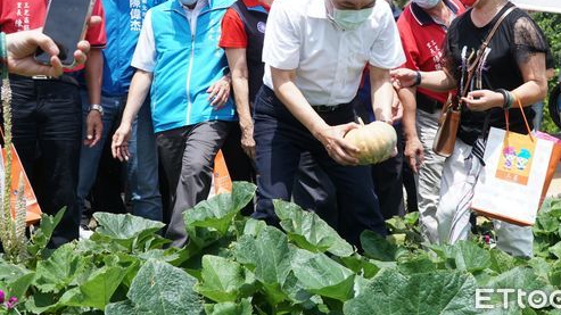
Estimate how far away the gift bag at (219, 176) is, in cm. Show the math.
Edges: (219, 149), (212, 197)
Physical size ≈ 22.9 cm
Size in the image = √((219 − 212)² + (197 − 149)²) = 49 px
Focal length ≈ 810 px
Depth = focal length × physical size ÷ size in the image = 810 × 22.9 ÷ 49 = 378.6 cm
